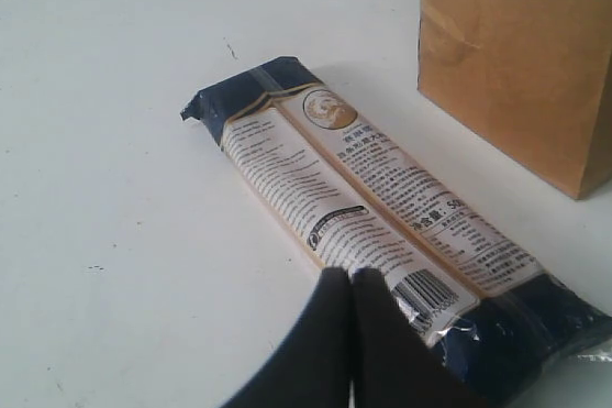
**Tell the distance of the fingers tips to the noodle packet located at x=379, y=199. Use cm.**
About 16.3 centimeters

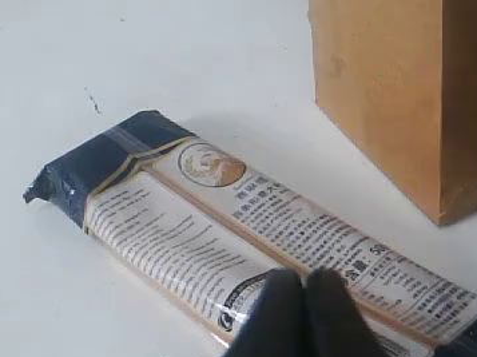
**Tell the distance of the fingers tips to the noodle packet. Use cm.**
About 19.0 centimeters

